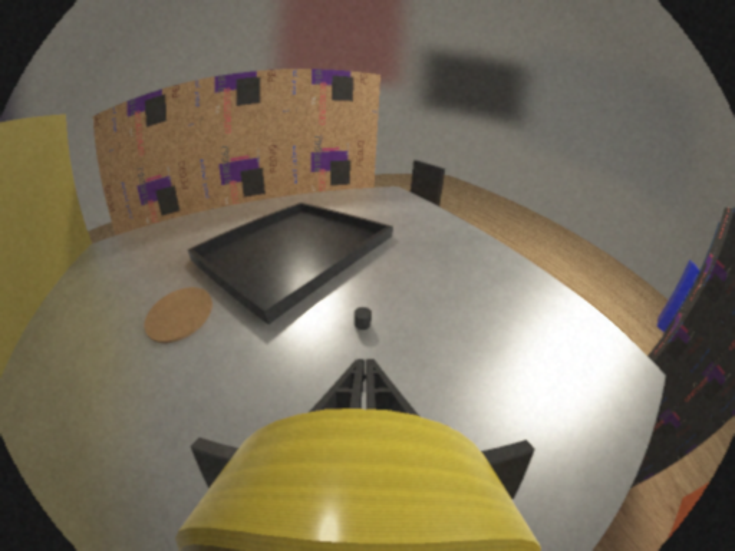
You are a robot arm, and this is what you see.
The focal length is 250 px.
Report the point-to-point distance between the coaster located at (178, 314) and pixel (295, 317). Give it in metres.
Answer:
Approx. 0.149 m.
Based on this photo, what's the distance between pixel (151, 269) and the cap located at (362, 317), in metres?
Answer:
Approx. 0.380 m.
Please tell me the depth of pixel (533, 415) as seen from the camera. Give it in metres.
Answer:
Approx. 0.160 m.
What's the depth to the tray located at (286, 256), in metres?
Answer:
Approx. 0.357 m.
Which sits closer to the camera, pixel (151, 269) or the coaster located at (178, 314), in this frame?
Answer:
The coaster located at (178, 314).
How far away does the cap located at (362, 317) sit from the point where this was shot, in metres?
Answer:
Approx. 0.239 m.
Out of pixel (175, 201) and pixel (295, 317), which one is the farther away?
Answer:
Pixel (175, 201).
